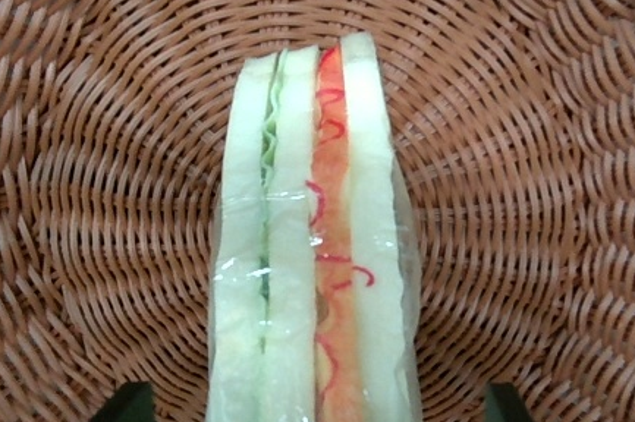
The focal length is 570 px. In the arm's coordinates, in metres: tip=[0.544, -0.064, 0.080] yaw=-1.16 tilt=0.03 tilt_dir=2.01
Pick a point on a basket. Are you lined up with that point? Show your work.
Basket: pixel (597, 145)
Spot straight below the gripper: (324, 393)
Gap right in the image ≈ 0.096 m
Gap up in the image ≈ 0.067 m
Image right, in the arm's axes = (cos(yaw), sin(yaw)) = (cos(-1.16), sin(-1.16)) = (0.399, -0.917)
Image up, in the arm's axes = (-sin(yaw), cos(yaw)) = (0.917, 0.399)
Move = gap right · image right + gap up · image up = 0.096 · (0.399, -0.917) + 0.067 · (0.917, 0.399) = (0.100, -0.061) m
Target = tip + move = (0.544, -0.064) + (0.100, -0.061) = (0.644, -0.125) m
Distance to move = √(0.100² + (-0.061)²) = 0.117 m
Lined up (within 0.02 m)? 0.117 ≥ 0.02, so no
